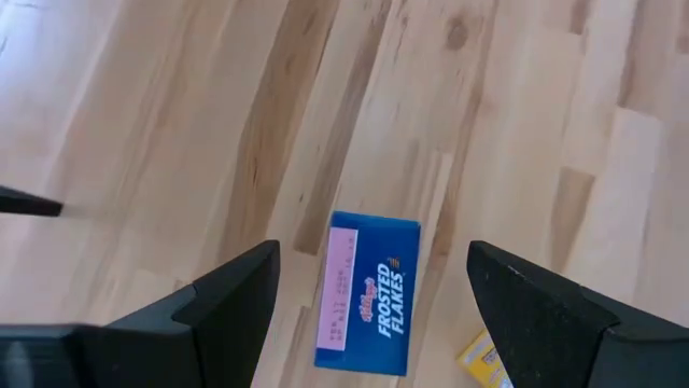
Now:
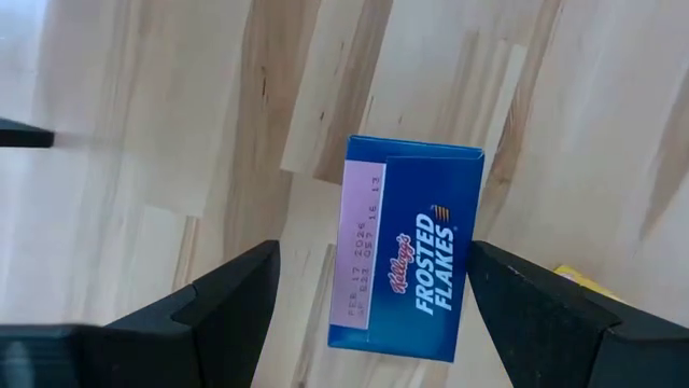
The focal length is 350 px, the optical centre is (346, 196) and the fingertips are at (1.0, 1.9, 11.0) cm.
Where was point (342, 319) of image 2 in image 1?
[326, 343]
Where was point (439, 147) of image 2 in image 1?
[393, 220]
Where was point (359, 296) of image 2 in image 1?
[338, 324]
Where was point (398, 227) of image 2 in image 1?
[366, 273]
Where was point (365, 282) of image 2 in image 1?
[343, 314]
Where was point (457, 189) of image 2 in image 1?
[403, 247]
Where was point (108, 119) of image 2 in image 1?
[117, 194]
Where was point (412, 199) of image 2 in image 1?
[375, 254]
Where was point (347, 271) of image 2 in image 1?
[330, 305]
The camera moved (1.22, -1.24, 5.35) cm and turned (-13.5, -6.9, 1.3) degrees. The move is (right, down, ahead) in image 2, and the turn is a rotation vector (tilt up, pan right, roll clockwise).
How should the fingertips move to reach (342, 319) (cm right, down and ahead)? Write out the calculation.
Same point in image 1: (326, 343)
Lens distortion: small
With the camera's turn undone = (326, 343) rotated by (13.5, 6.9, -1.3) degrees = (371, 253)
Parallax in y = 253 − 319 = -66 px
Pixels from centre = 253 − 196 = 57 px
Depth = (focal length × move down − pixels from centre × move ahead) ÷ parallax = (350 × (-1.24) − 57 × 5.35) ÷ (-66) = (-434 − 304.95) ÷ (-66) = -738.95 ÷ (-66) = 11.2 cm
Right of the camera = (x − centre x) × depth ÷ focal length = (342 − 346) × 11.2 ÷ 350 = -0.1 cm
Down from the camera = (y − centre y) × depth ÷ focal length = (319 − 196) × 11.2 ÷ 350 = 3.9 cm
From the fingertips = (right, down, depth) − fingertips = (-0.1, 3.9, 11.2) − (1.0, 1.9, 11.0) = (-1.1, 2.0, 0.2) cm
Would closing now pinch that exact spot? no
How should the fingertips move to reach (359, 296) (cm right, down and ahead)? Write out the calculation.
Same point in image 1: (338, 324)
Lens distortion: small
With the camera's turn undone = (338, 324) rotated by (13.5, 6.9, -1.3) degrees = (382, 236)
Parallax in y = 236 − 296 = -60 px
Pixels from centre = 236 − 196 = 40 px
Depth = (focal length × move down − pixels from centre × move ahead) ÷ parallax = (350 × (-1.24) − 40 × 5.35) ÷ (-60) = (-434 − 214) ÷ (-60) = -648 ÷ (-60) = 10.8 cm
Right of the camera = (x − centre x) × depth ÷ focal length = (359 − 346) × 10.8 ÷ 350 = 0.4 cm
Down from the camera = (y − centre y) × depth ÷ focal length = (296 − 196) × 10.8 ÷ 350 = 3.1 cm
From the fingertips = (right, down, depth) − fingertips = (0.4, 3.1, 10.8) − (1.0, 1.9, 11.0) = (-0.6, 1.2, -0.2) cm
Would closing now pinch that exact spot? maybe
